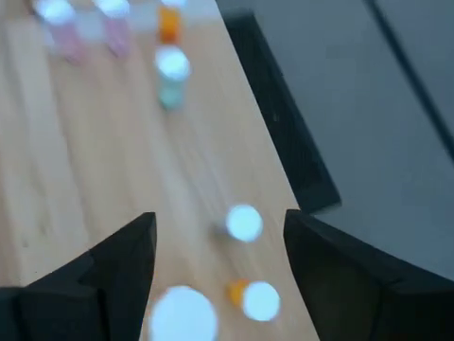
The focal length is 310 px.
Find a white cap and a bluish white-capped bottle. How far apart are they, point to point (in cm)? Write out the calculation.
White cap: at (183, 316), depth ≈ 20.5 cm
Bluish white-capped bottle: at (172, 62), depth ≈ 25.6 cm
Gap in the image plane ≈ 18.9 cm
Depth gap = 25.6 - 20.5 = 5.1 cm
Distance = sqrt(gap in the image plane^2 + depth gap^2) = sqrt(18.9^2 + 5.1^2) = 19.6 cm
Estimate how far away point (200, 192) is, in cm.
29.4
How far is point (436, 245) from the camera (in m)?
1.26
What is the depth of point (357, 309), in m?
0.07
